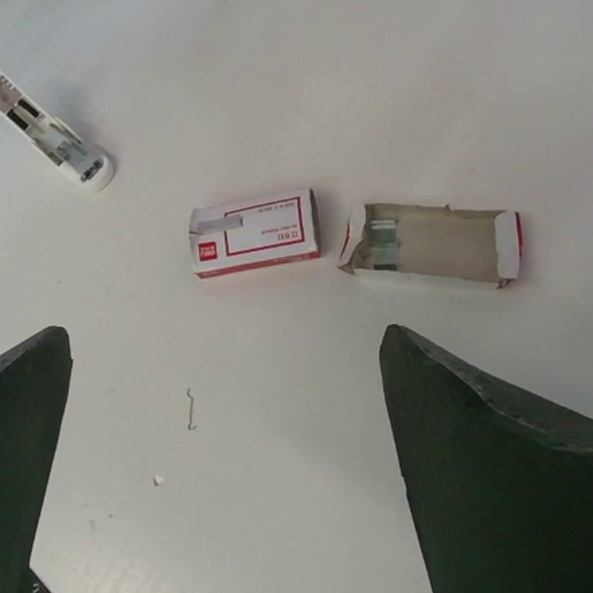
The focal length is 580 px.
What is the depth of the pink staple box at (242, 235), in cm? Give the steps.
Physical size ≈ 6.8 cm
Endpoints: (190, 245), (316, 222)
Size in pixels = sqrt((316 - 190)^2 + (245 - 222)^2) = 128 px
Depth = focal length * physical size / size in pixels = 580 * 6.8 / 128 = 30.8 cm
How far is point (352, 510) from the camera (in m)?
0.24
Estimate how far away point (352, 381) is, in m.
0.27
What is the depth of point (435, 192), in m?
0.29
